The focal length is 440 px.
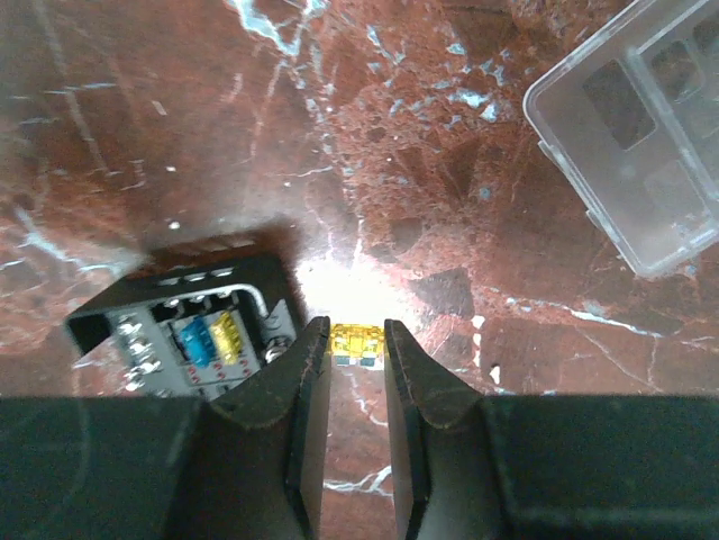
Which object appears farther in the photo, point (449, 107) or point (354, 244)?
point (354, 244)

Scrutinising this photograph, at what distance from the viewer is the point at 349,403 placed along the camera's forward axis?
0.223 metres

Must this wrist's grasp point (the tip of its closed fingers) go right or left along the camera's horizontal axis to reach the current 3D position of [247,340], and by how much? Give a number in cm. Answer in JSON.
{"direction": "left", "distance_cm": 4.2}

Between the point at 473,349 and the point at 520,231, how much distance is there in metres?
0.059

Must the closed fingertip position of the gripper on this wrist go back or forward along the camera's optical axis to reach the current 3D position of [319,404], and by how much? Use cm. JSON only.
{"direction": "back", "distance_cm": 2.8}

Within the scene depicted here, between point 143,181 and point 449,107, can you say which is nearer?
point 449,107

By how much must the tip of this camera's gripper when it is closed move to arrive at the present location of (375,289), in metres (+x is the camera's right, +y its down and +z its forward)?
(0.011, -0.011, 0.046)

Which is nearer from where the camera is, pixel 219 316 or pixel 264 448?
pixel 264 448

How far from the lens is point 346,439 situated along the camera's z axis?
23.4cm

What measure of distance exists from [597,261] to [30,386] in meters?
0.292

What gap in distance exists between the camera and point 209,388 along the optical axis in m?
0.195

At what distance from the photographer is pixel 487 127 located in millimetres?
163

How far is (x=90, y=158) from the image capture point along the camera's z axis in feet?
0.593

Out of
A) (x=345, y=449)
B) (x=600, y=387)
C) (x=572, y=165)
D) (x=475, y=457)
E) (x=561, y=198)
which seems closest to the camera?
(x=475, y=457)

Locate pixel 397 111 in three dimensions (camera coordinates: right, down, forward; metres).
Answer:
(0.013, -0.060, 0.163)

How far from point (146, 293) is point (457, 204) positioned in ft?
0.430

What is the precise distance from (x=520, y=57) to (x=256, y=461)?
15.5cm

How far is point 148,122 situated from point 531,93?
14.2cm

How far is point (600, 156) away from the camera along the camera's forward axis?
0.144 metres

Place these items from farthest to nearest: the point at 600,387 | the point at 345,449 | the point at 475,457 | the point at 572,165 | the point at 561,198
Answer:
the point at 345,449 > the point at 600,387 > the point at 561,198 > the point at 572,165 > the point at 475,457

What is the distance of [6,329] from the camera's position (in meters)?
0.223

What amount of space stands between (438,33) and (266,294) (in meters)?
0.112

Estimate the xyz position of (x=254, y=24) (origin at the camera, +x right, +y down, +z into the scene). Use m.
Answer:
(-0.038, -0.088, 0.155)

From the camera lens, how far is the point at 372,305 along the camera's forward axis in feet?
0.652

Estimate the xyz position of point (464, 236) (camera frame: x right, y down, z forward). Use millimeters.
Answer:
(42, -15, 181)

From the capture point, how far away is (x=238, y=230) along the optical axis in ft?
0.619

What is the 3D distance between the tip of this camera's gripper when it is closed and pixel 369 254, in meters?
0.048
